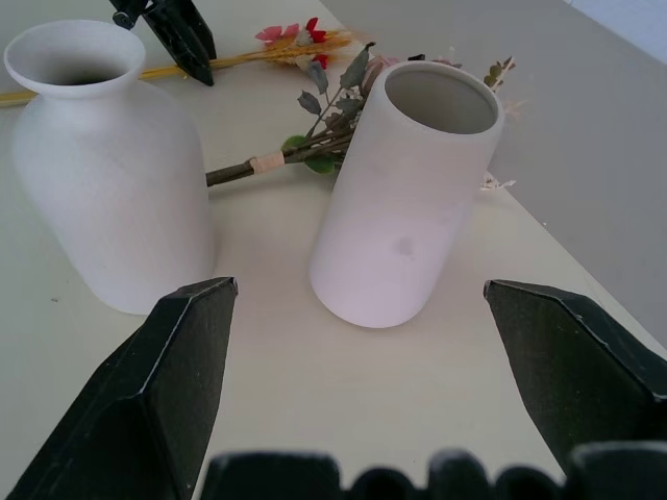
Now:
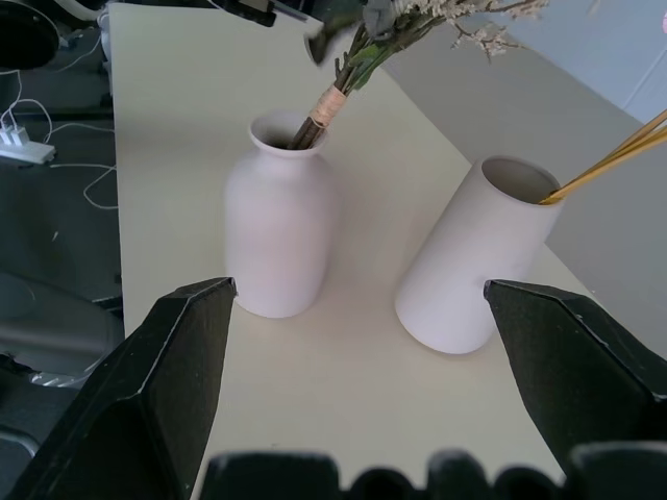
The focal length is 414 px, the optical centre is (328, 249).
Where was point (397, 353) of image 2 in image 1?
[318, 337]
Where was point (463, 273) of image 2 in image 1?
[382, 235]
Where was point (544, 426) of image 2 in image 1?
on the gripper
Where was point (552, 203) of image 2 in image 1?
[490, 129]
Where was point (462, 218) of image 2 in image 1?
[372, 161]
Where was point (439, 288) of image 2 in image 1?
[356, 255]
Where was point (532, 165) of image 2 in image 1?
[460, 76]
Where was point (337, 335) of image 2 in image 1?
[239, 326]
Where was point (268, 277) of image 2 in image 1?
[124, 272]
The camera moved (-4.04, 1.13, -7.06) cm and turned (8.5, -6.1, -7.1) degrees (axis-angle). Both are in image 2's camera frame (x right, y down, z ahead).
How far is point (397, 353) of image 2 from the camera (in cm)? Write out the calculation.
Match in image 1: (318, 337)
Lens distortion: small
Without the rotation = (318, 337) rotated by (-8.5, 6.1, 7.1) degrees = (347, 405)
Shift in y = 405 − 353 = 52 px
Pixels from centre = 405 − 249 = 156 px
Depth = (focal length × move down − pixels from centre × move ahead) ÷ shift = (414 × 1.13 − 156 × (-7.06)) ÷ 52 = (467.82 − (-1101.36)) ÷ 52 = 1569.18 ÷ 52 = 30.2 cm
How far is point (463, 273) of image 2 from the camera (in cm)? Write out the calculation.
Match in image 1: (382, 235)
Lens distortion: small
Without the rotation = (382, 235) rotated by (-8.5, 6.1, 7.1) degrees = (426, 307)
Shift in x = 426 − 463 = -37 px
Pixels from centre = 426 − 328 = 98 px
Depth = (focal length × move right − pixels from centre × move ahead) ÷ shift = (414 × (-4.04) − 98 × (-7.06)) ÷ (-37) = (-1672.56 − (-691.88)) ÷ (-37) = -980.68 ÷ (-37) = 26.5 cm
